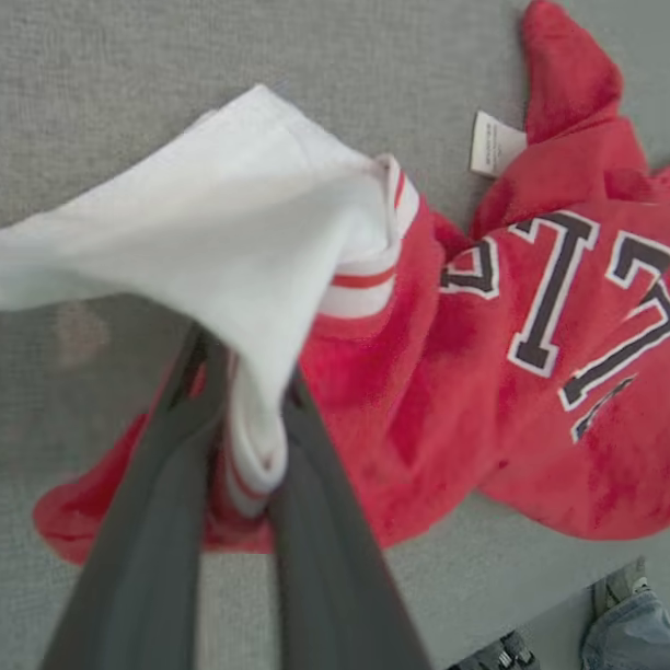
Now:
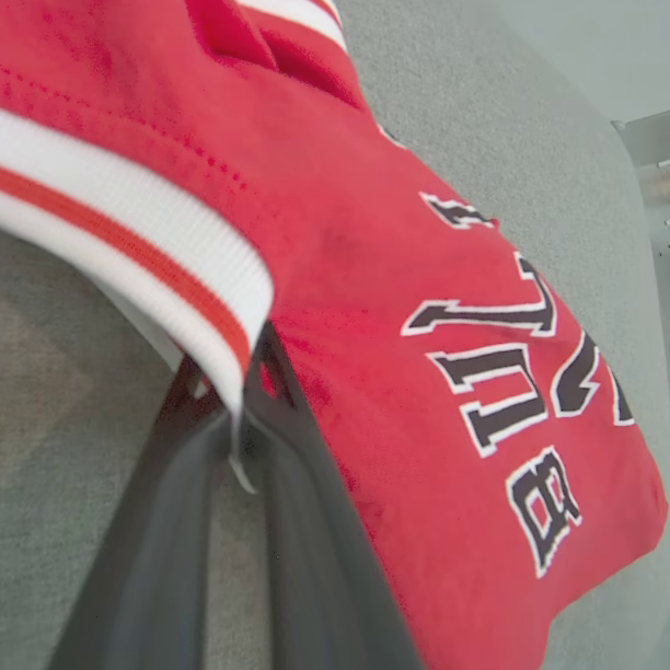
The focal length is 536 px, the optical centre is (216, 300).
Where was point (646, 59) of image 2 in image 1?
out of view
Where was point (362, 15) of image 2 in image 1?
out of view
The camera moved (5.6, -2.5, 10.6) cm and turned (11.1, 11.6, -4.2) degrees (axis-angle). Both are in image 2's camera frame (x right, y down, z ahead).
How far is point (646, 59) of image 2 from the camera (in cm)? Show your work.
In image 1: out of view, so can't triangulate
Depth ≈ 75.8 cm
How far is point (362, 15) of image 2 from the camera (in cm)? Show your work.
In image 1: out of view, so can't triangulate
Depth ≈ 21.9 cm
